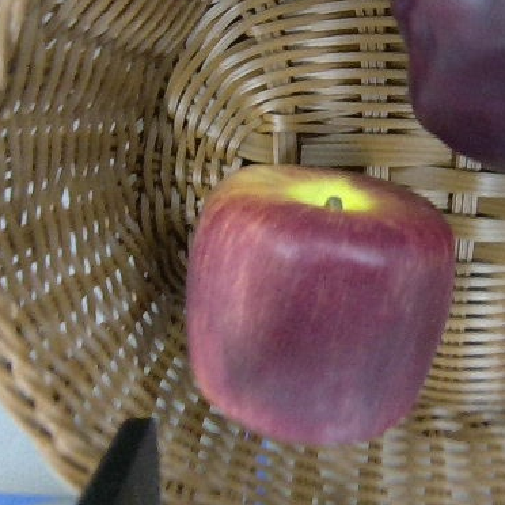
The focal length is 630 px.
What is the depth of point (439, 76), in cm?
15.8
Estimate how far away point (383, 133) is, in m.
0.216
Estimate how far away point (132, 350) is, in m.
0.220
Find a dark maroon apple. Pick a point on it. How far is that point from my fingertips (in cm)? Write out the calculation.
Where the fingertips would meet: at (345, 429), depth ~ 16.0 cm
Dark maroon apple: at (321, 266), depth ~ 15.1 cm
Ahead = object depth - fingertip depth = 15.1 - 16.0 = -0.9 cm
Right of the fingertips ~ -0.6 cm
Down from the fingertips ~ -4.2 cm
Straight-line distance = sqrt(ahead**2 + right**2 + down**2) = sqrt((-0.9)**2 + (-0.6)**2 + (-4.2)**2) = 4.3 cm
